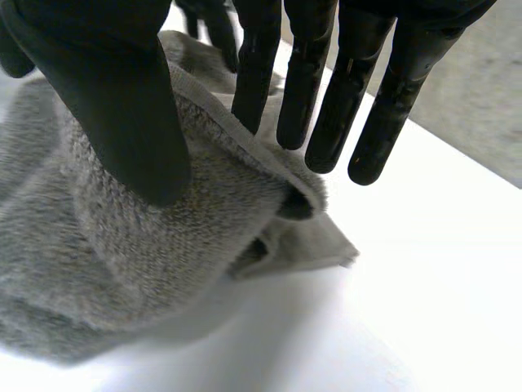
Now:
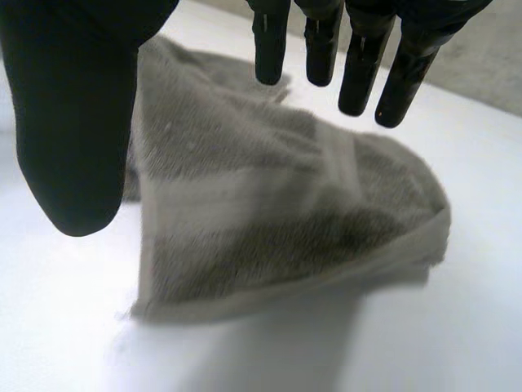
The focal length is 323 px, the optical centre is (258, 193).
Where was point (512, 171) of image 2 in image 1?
out of view
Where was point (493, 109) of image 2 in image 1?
out of view
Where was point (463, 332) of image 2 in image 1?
out of view
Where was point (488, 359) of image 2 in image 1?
out of view
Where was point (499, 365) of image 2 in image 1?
out of view
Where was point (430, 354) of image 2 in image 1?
out of view
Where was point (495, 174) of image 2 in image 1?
out of view
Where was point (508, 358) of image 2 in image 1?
out of view
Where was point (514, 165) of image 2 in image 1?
out of view
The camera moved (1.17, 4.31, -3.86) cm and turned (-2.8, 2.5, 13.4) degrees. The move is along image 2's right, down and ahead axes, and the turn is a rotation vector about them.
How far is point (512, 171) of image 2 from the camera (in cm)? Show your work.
Same point in image 1: out of view, so can't triangulate
Estimated depth: about 46.7 cm
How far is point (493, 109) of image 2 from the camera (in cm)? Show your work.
Same point in image 1: out of view, so can't triangulate
Estimated depth: about 61.1 cm
